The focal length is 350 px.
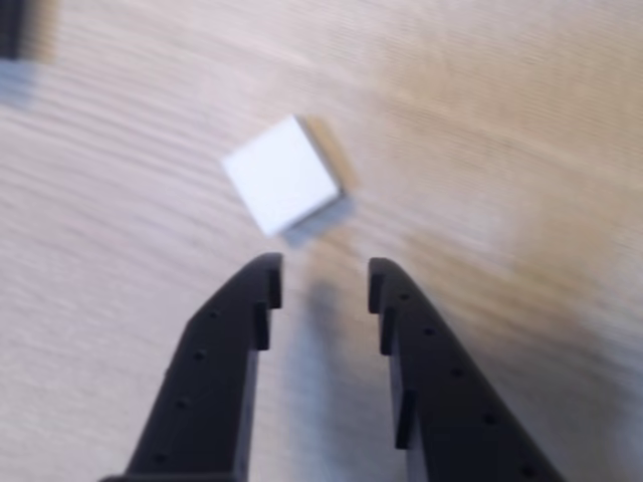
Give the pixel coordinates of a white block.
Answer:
[280, 187]

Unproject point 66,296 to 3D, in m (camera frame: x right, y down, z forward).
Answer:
(-0.117, 0.024, 0.162)

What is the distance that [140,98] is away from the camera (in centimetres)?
15.9

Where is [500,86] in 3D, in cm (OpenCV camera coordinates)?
(7.6, -6.7, 14.7)

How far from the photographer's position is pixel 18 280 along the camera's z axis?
163mm

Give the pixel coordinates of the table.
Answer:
[503, 151]

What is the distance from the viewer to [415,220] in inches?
5.90

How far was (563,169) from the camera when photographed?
5.71 inches

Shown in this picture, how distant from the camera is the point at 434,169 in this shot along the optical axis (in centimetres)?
14.9

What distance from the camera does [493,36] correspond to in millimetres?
147

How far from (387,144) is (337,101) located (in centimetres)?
2.9

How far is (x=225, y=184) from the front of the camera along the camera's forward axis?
0.511 feet

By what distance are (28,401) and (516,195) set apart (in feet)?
0.791

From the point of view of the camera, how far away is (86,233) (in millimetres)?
161

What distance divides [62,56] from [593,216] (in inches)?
9.68

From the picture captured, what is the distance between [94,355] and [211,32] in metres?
0.156
